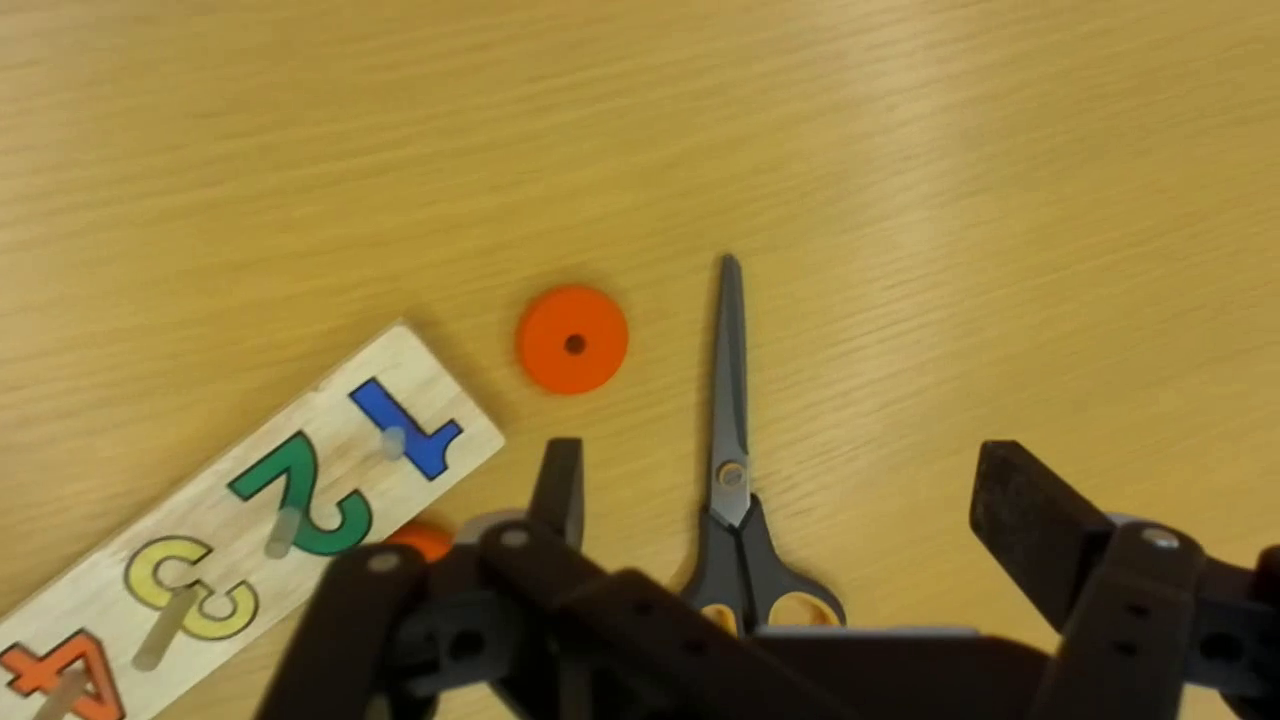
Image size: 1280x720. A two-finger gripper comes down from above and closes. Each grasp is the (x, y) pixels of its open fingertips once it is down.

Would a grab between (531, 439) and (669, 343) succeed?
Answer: No

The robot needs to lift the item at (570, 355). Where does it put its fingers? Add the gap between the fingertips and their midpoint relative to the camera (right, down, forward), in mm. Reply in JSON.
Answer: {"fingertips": [[492, 377], [645, 293]], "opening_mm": 59, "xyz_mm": [-25, -9, 248]}

